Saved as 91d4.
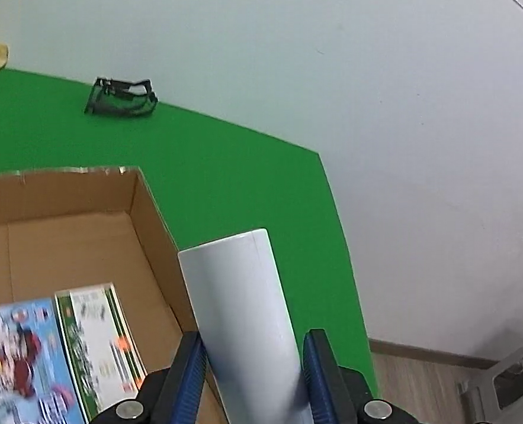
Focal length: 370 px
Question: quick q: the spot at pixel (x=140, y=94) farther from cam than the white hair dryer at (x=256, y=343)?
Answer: Yes

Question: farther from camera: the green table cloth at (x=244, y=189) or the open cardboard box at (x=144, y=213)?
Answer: The farther one is the green table cloth.

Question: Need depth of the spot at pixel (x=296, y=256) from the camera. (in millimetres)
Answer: About 561mm.

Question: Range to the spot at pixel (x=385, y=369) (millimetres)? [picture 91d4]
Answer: I'd estimate 1434mm.

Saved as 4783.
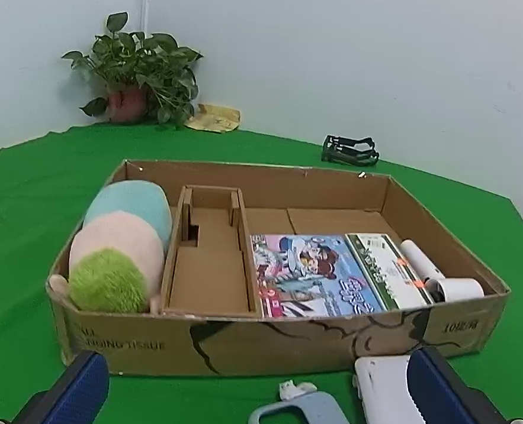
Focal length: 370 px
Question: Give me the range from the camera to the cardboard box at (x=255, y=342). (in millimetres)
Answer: 270mm.

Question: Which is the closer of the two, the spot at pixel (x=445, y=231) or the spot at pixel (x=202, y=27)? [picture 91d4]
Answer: It's the spot at pixel (x=202, y=27).

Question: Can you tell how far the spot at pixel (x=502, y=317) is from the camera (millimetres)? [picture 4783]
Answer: It's roughly 394mm from the lens.

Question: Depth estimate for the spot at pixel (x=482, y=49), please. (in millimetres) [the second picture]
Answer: The spot at pixel (x=482, y=49) sits about 805mm away.

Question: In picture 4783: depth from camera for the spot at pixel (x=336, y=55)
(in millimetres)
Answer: 1001mm or so.

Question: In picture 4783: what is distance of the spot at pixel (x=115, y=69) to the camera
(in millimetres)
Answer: Its depth is about 1015mm.

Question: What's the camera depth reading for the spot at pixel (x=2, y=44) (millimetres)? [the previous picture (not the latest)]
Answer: Looks like 730mm.

